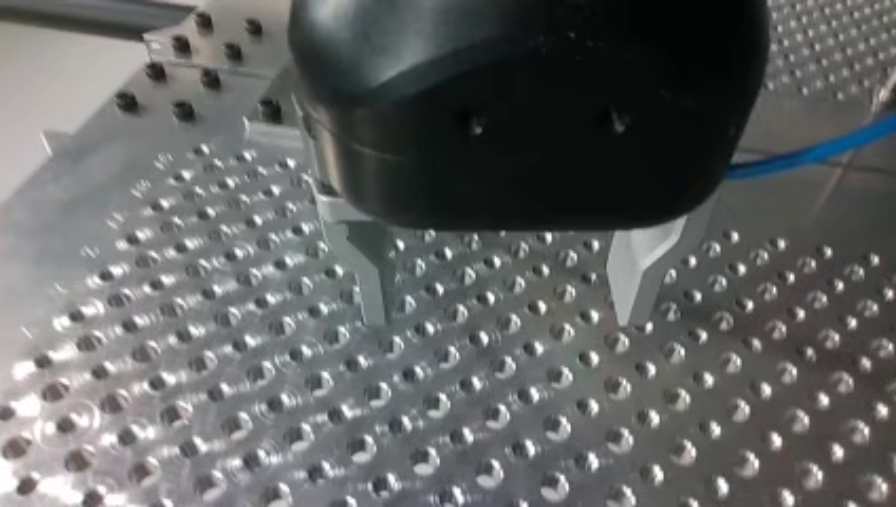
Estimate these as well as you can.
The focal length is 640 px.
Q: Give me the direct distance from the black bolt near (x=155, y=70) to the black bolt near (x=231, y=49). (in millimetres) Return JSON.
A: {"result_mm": 43}
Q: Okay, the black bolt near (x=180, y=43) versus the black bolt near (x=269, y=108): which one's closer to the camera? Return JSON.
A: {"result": "black bolt near (x=269, y=108)"}
